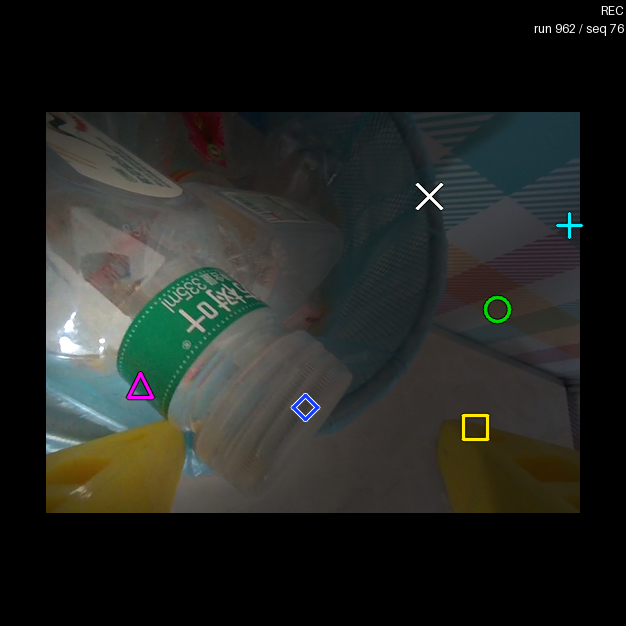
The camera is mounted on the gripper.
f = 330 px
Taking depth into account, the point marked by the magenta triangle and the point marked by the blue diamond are 0.047 meters apart.
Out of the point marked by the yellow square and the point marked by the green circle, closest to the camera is the point marked by the yellow square.
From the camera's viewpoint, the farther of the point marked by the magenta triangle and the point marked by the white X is the point marked by the white X.
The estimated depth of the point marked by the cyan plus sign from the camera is 0.350 meters.
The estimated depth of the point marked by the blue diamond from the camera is 0.085 meters.
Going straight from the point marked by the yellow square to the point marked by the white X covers 0.155 meters.
